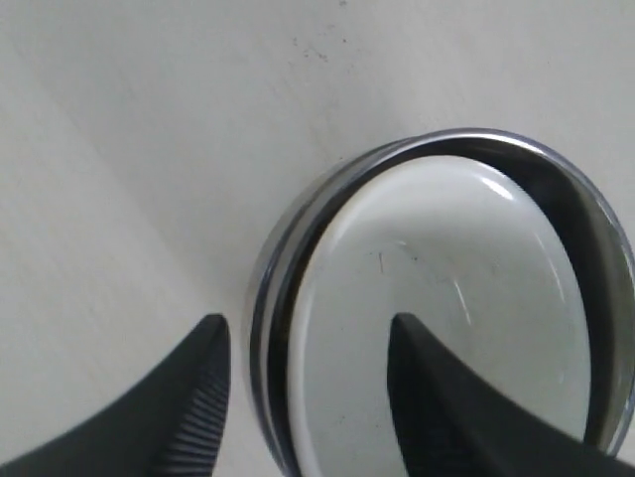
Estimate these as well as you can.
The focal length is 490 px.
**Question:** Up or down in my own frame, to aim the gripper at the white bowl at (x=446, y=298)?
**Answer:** down

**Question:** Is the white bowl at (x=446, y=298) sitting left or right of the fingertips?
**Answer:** right

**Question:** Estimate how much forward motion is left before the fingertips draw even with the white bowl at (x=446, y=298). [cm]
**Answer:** 8.3

